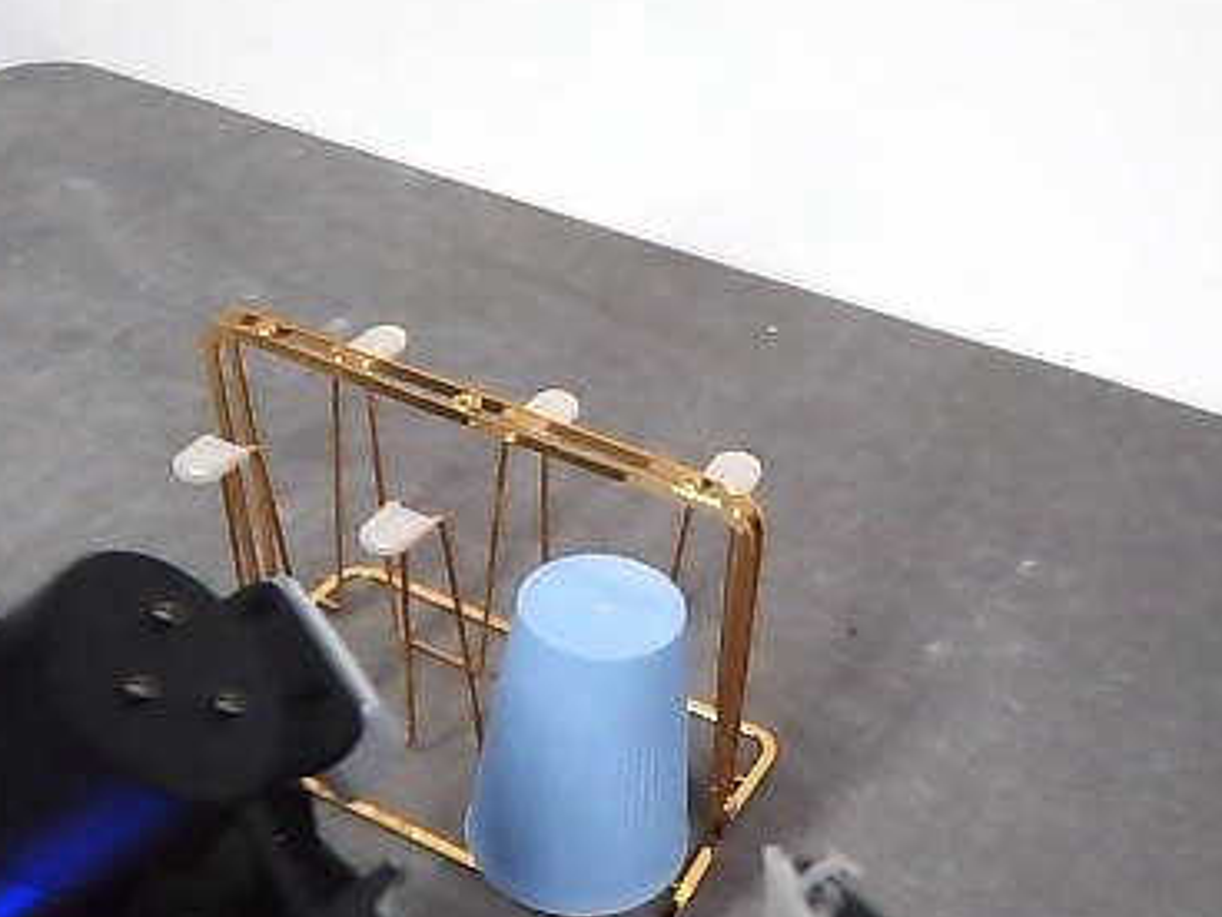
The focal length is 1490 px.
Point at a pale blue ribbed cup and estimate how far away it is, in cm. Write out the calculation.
Location: (579, 789)
Edges: (577, 556), (577, 915)
Size in pixels = 915 - 556 = 359 px
Actual size ≈ 12.5 cm
Distance from the camera = focal length × actual size / size in pixels = 1490 × 12.5 / 359 = 51.9 cm
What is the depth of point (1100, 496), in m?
0.784
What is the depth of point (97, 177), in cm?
98.1
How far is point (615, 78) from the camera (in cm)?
91.4
